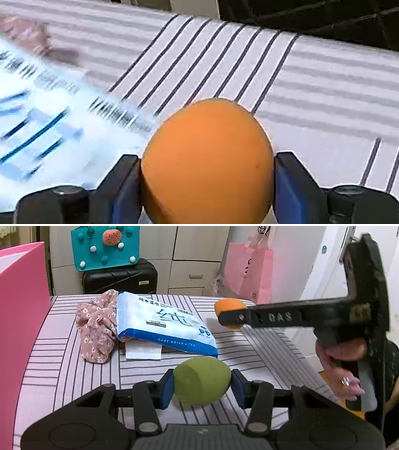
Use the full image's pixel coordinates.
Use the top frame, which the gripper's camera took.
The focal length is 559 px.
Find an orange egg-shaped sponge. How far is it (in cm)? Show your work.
Position in the image: (207, 172)
Endpoints: (142, 179), (273, 168)
Size in the image = √((273 - 142)² + (179 - 168)²) = 131 px
Physical size ≈ 3.3 cm
Depth = focal length × physical size / size in the image = 559 × 3.3 / 131 = 14.1 cm
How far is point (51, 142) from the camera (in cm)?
19.6
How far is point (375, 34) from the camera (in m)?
0.83
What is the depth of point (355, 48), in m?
0.26
